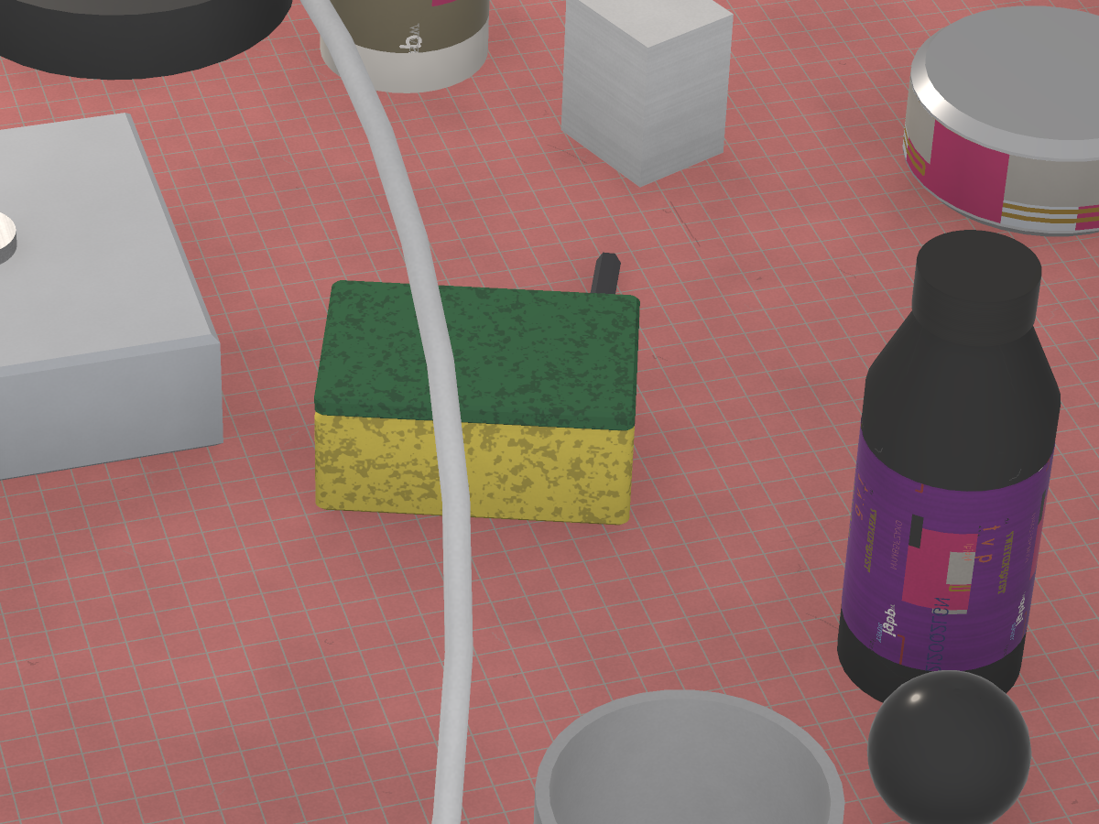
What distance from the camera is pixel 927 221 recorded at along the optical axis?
42.50 inches

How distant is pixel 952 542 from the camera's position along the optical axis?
868 mm

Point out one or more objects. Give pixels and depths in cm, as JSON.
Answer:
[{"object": "ball", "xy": [949, 750], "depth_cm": 84.4}, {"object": "block", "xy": [647, 82], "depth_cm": 106.6}]

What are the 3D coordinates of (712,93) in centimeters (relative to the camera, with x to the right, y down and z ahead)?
(5.0, -9.8, 108.8)

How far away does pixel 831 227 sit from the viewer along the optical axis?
3.527ft

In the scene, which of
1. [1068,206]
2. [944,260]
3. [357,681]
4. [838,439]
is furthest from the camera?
[1068,206]

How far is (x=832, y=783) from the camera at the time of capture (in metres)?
0.763

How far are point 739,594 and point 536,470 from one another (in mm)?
64

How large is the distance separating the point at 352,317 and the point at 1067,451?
0.669 ft

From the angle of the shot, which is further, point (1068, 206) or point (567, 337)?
point (1068, 206)

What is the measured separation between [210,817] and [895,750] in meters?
0.168

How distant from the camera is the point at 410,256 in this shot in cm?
64.5

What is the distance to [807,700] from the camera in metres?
0.906

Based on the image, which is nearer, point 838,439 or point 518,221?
point 838,439

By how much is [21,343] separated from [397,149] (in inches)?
12.41

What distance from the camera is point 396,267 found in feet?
3.449

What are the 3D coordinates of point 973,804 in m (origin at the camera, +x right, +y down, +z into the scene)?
(0.101, 0.094, 0.847)

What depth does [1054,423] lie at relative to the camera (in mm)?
862
